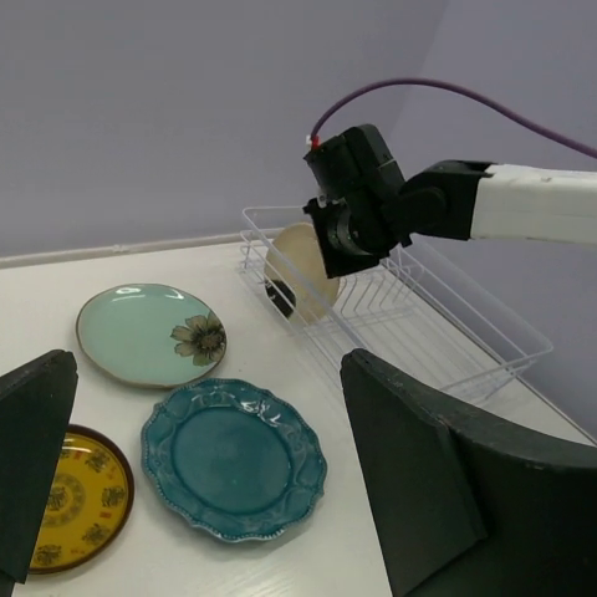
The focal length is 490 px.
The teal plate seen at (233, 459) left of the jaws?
no
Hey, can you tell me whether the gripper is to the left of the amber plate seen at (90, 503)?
no
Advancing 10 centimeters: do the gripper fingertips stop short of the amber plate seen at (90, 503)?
no
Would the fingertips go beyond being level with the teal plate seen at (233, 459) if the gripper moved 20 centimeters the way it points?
yes
